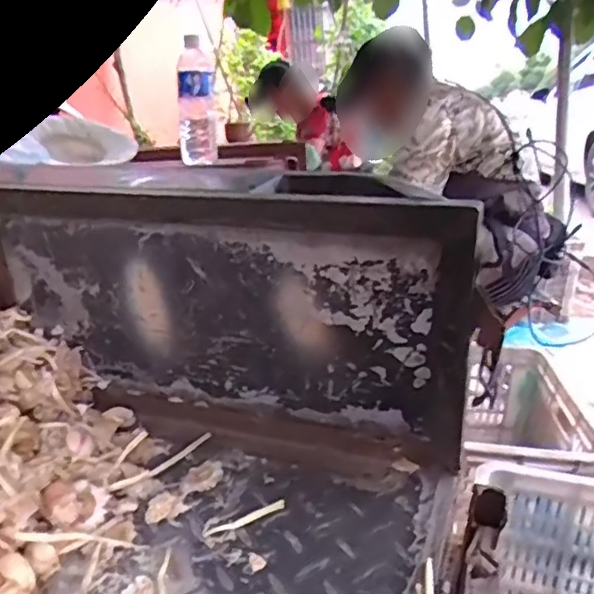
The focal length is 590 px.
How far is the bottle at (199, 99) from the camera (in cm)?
103.4
